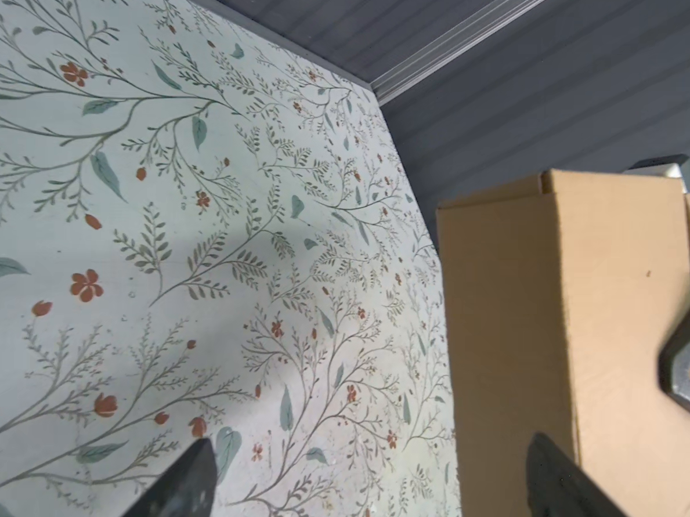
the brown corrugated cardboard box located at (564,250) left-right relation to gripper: Right
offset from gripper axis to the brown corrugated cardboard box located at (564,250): Right 6 centimetres; up 3 centimetres
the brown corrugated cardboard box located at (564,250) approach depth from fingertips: 5 centimetres
